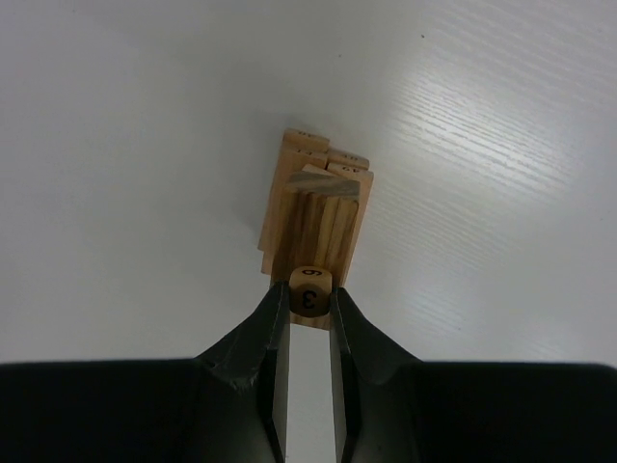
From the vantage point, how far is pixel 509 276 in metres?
0.236

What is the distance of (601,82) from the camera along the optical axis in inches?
7.41

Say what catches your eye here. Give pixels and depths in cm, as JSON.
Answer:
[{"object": "tiny wooden cube", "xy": [310, 292], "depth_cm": 13.2}]

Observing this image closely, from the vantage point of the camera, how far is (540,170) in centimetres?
20.8

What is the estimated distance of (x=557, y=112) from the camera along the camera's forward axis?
19.6 cm

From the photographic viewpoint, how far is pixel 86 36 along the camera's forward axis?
21.0 centimetres

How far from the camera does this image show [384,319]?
0.856 ft

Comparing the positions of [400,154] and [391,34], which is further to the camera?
[400,154]

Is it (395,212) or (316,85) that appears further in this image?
(395,212)

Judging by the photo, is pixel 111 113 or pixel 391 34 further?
pixel 111 113

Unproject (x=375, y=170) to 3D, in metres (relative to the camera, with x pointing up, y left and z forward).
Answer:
(0.038, -0.035, 0.220)

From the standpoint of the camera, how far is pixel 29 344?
12.45 inches

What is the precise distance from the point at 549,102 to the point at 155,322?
0.964 ft

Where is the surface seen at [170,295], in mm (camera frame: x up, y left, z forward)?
(-43, 106, 276)

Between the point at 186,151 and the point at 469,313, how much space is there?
20.9 cm

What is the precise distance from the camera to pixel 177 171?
0.236 meters

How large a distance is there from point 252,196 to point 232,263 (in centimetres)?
5.1

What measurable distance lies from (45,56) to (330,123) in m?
0.170
